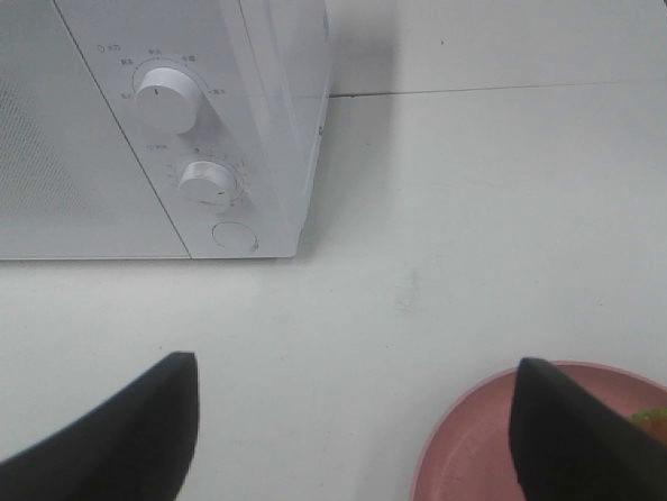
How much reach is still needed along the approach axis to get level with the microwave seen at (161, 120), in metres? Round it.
Roughly 0.25 metres.
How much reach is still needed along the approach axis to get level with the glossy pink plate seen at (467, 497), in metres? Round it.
Roughly 0.17 metres.
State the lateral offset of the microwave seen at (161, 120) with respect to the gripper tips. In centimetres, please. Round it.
I'd say 12 centimetres to the left.
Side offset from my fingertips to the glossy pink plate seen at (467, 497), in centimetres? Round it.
Looks like 6 centimetres to the right.
